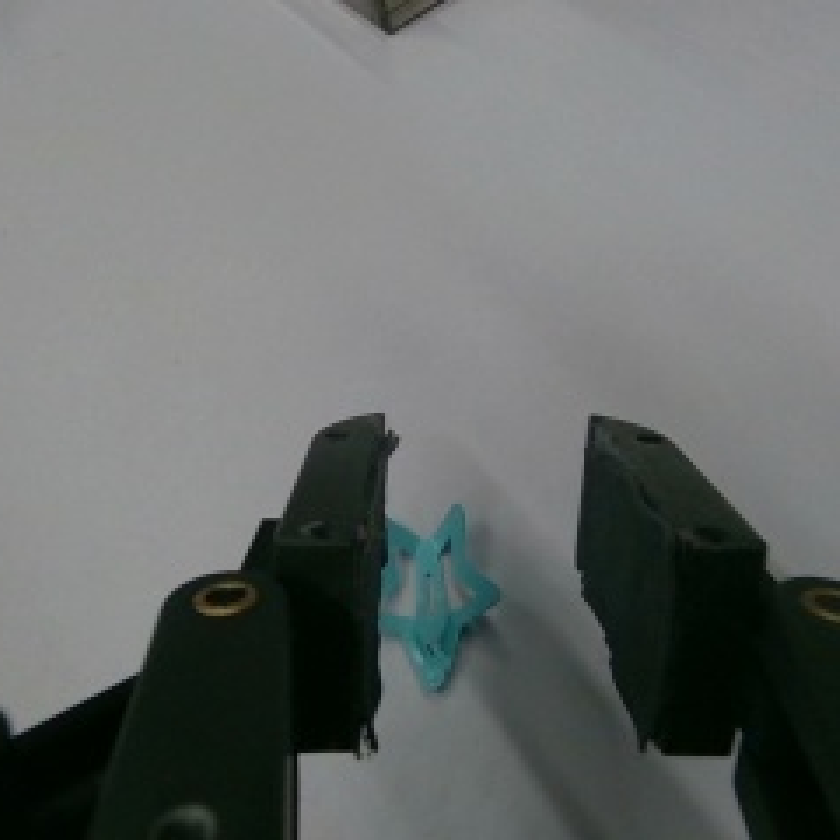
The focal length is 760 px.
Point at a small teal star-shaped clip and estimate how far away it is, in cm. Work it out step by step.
Location: (439, 607)
Edge pixels: (433, 691), (445, 517)
Span in pixels = √((445 − 433)² + (691 − 517)²) = 174 px
True span ≈ 2.9 cm
Depth = focal length × true span / span in pixels = 760 × 2.9 / 174 = 12.7 cm
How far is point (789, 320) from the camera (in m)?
0.14
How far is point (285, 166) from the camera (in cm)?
19.0
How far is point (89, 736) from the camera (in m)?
0.06
